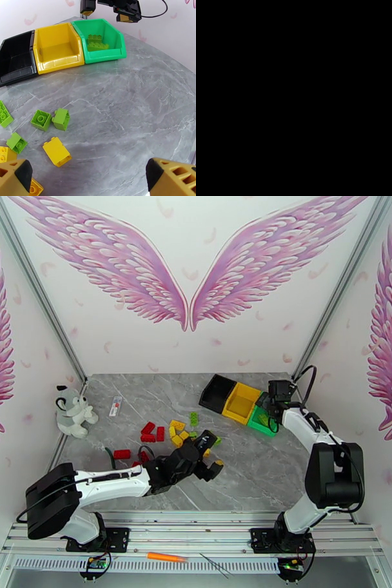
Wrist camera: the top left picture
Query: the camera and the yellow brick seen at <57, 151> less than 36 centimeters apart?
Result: yes
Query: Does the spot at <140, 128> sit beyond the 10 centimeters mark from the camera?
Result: yes
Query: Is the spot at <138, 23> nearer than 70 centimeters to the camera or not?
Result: yes
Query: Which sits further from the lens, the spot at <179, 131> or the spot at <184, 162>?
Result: The spot at <179, 131> is further away.
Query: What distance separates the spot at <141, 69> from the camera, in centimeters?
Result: I'd estimate 37.5 centimeters.
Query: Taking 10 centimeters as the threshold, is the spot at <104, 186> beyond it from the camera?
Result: yes
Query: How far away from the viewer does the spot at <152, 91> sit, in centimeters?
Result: About 32.6 centimeters.
